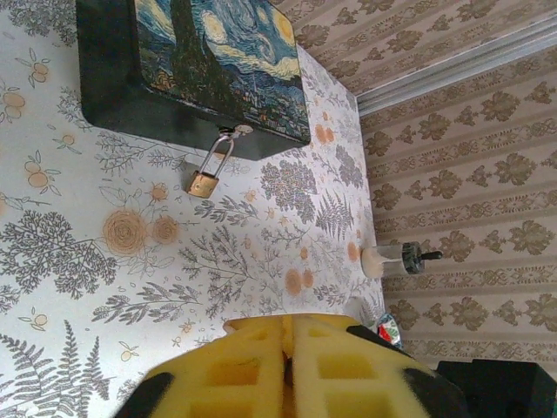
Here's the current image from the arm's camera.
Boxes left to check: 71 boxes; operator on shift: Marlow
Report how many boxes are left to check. 71 boxes
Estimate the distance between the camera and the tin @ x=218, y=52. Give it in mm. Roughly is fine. approx. 318 mm
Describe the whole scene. A dark box with a swirling blue and yellow night-sky picture on it sits on a pale surface patterned with leaves and orange flowers, with a brass-coloured padlock hanging from its latch. A small clear container with a dark top stands near the edge, beside beige patterned wallpaper. Yellow gripper fingers reach in from the bottom of the view.
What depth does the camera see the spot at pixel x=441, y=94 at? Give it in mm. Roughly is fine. approx. 795 mm
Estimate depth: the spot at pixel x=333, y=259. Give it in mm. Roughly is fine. approx. 604 mm
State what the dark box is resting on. The dark box is resting on a surface covered with a pale floral and leaf pattern.
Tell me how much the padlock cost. I can't tell its price from the photo.
